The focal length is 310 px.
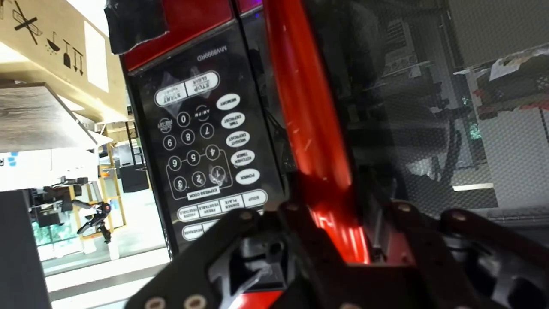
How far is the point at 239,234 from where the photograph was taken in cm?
10.7

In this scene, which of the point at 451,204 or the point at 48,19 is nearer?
the point at 451,204

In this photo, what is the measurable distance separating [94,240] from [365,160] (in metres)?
4.652

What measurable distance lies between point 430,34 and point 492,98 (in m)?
0.048

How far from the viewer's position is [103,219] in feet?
4.667

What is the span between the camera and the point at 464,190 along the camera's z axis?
181 millimetres

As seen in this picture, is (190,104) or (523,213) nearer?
(523,213)

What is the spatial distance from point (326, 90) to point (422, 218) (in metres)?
0.073

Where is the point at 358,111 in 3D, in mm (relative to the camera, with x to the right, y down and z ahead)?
(52, -27, 193)

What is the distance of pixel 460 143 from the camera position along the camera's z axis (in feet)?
0.585

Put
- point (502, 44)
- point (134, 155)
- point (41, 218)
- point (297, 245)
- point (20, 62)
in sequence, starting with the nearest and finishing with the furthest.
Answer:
1. point (297, 245)
2. point (502, 44)
3. point (20, 62)
4. point (134, 155)
5. point (41, 218)

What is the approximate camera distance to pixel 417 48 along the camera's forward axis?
17.8 centimetres

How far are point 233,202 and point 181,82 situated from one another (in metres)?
0.089

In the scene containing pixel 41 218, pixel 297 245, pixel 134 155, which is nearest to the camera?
pixel 297 245

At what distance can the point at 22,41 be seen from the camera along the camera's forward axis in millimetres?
684

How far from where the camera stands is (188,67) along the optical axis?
21.2 centimetres

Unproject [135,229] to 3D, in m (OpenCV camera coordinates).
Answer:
(-1.748, 0.930, 3.977)

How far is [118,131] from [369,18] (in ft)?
10.750

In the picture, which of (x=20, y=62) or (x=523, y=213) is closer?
(x=523, y=213)

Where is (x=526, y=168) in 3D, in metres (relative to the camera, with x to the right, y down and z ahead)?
(0.137, 0.007, 0.171)

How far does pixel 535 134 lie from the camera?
0.551 feet

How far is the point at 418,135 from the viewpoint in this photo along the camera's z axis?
0.606 feet

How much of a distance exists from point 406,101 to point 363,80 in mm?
27
